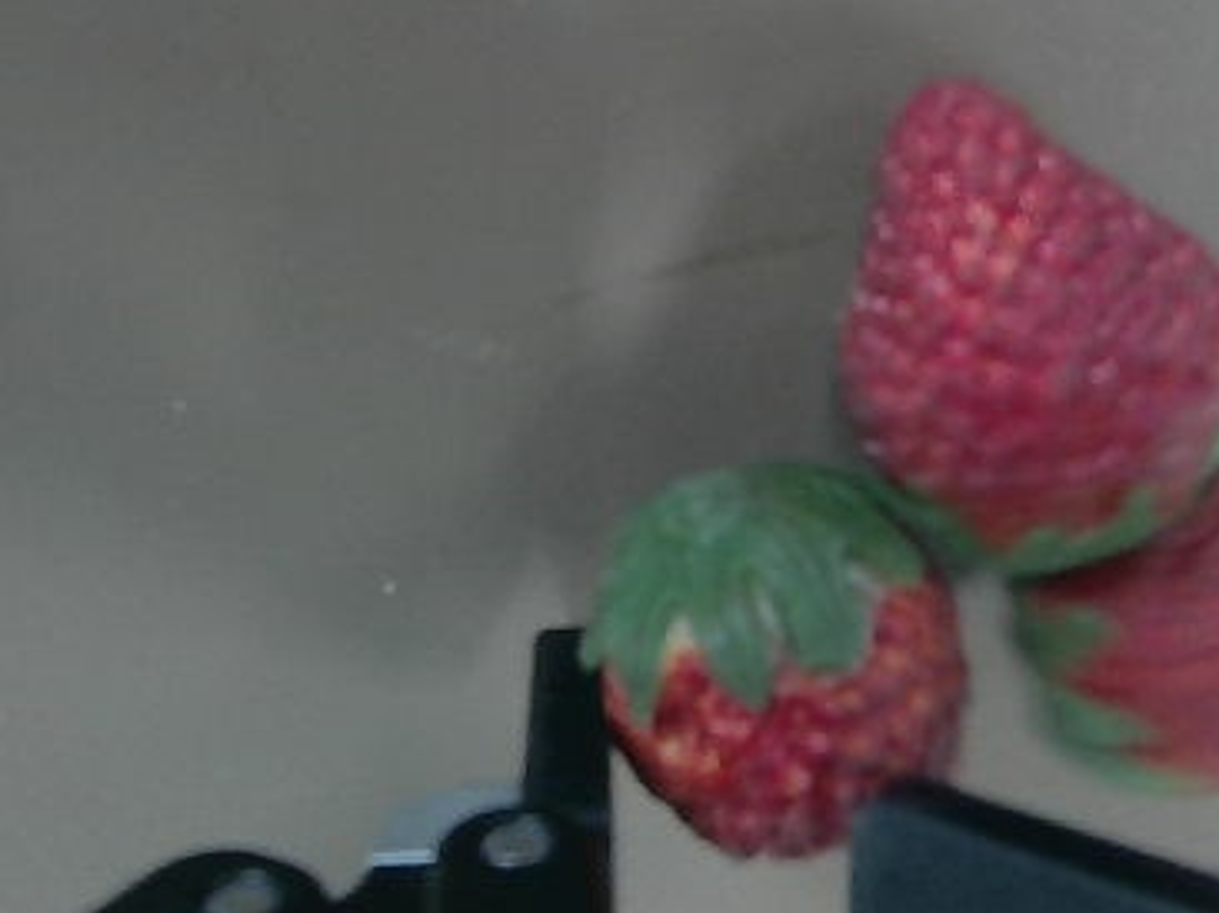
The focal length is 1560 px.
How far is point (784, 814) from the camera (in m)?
0.126
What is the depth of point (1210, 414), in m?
0.117
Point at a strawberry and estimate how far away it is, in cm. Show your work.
Location: (774, 631)
Edge pixels: (663, 492), (868, 795)
Apparent size = √((868 - 663)² + (795 - 492)²) = 366 px
True size ≈ 3.0 cm
Distance = focal length · true size / apparent size = 1560 · 3.0 / 366 = 12.8 cm
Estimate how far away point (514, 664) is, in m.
0.164
